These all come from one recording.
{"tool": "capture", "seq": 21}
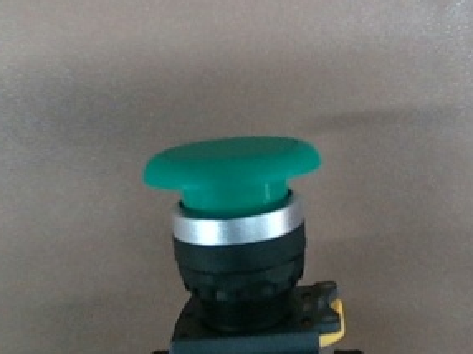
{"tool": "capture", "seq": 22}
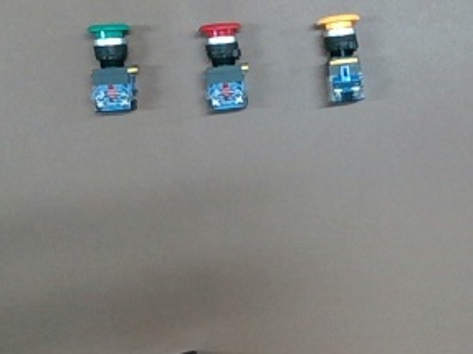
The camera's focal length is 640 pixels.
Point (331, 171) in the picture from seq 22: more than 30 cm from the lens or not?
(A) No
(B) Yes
B

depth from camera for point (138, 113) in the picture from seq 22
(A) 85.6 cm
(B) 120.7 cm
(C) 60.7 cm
C

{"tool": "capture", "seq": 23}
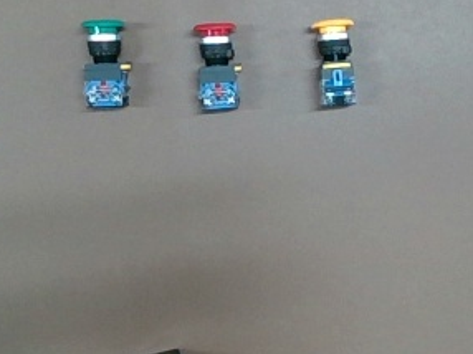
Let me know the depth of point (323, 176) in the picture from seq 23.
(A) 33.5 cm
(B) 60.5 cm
B

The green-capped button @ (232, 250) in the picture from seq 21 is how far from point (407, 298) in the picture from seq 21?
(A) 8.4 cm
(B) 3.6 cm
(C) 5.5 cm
A

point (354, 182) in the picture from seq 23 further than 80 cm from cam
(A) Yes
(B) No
B

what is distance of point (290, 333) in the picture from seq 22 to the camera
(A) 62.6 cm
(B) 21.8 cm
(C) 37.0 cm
A

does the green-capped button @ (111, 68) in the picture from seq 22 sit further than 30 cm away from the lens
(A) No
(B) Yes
B

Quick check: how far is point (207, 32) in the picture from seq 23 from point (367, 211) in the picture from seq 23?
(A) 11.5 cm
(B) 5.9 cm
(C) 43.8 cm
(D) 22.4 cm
D

